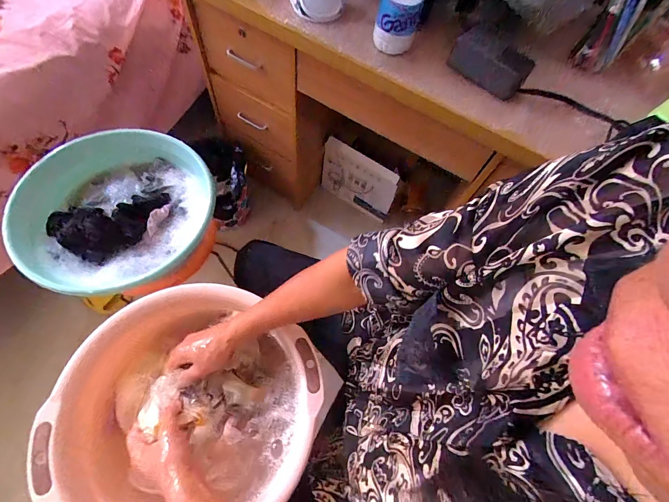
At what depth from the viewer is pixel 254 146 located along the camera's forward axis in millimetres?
1086

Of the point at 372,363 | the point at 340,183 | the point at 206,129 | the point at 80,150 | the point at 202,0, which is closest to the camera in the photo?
the point at 372,363

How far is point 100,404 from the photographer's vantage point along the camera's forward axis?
490mm

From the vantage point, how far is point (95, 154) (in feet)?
2.060

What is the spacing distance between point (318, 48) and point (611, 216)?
58.0cm

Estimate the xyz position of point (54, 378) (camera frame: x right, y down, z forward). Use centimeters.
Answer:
(-99.6, 45.2, 113.8)

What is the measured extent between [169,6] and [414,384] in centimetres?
114.1

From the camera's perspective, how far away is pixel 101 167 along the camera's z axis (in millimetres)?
648

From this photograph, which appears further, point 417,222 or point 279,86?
point 279,86

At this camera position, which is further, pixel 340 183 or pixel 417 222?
pixel 340 183

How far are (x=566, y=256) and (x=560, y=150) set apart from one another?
0.507 m

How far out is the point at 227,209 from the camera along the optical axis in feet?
3.478

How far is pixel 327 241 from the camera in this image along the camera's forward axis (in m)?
1.397

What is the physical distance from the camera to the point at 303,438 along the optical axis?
470mm

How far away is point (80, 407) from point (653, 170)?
68.7 centimetres

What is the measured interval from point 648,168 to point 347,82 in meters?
0.552

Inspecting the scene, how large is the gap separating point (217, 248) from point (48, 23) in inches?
27.84

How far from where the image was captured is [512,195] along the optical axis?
0.256 m

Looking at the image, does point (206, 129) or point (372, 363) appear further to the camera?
point (206, 129)

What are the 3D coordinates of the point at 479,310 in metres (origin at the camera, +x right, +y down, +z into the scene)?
(0.117, 0.047, 0.258)

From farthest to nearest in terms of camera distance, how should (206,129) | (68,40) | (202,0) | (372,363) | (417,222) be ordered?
(206,129) > (68,40) > (202,0) > (372,363) > (417,222)

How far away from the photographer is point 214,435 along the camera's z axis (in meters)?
0.492

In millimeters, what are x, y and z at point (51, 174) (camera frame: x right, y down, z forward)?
(-532, -143, 602)
